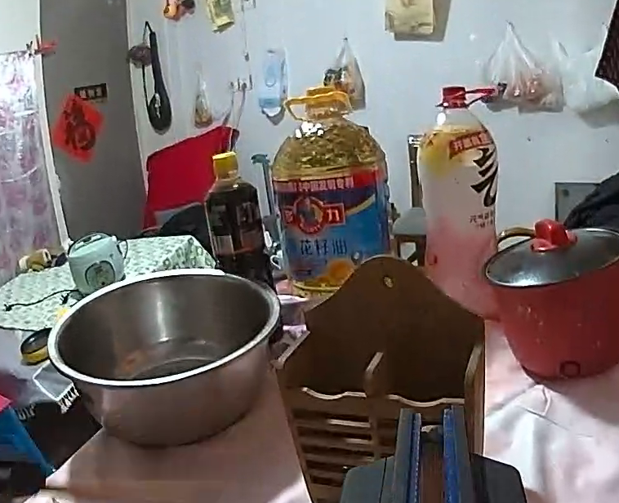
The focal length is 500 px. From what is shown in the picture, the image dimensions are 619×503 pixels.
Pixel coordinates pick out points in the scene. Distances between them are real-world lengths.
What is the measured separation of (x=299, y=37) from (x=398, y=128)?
2.623 ft

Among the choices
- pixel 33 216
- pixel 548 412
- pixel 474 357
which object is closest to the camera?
pixel 474 357

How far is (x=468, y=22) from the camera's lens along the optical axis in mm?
2308

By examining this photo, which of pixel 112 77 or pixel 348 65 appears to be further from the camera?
pixel 112 77

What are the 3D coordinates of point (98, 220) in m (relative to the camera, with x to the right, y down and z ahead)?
(-1.339, -0.214, 2.965)

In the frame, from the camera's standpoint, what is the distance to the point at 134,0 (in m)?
3.030

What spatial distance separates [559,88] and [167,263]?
1.991m

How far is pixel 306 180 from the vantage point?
2.242 feet

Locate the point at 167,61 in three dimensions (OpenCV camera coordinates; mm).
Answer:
(-1001, -1258, 3129)

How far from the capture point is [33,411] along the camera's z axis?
1.450m

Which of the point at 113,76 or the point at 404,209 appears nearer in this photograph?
the point at 404,209

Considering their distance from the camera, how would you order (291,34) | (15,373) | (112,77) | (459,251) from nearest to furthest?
(459,251) → (15,373) → (291,34) → (112,77)

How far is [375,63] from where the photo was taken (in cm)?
258.7

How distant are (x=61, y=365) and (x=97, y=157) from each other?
2.846 metres

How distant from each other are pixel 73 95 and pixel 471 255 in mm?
2864

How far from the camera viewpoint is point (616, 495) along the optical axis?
317 mm

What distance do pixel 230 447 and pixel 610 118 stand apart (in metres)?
2.447

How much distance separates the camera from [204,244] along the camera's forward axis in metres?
2.520

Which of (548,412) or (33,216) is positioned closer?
(548,412)

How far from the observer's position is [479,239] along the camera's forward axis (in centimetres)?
62.1

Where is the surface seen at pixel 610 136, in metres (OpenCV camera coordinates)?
(1.485, -0.623, 2.174)

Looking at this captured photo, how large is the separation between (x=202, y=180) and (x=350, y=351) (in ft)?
8.795

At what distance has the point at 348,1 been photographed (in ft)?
8.335
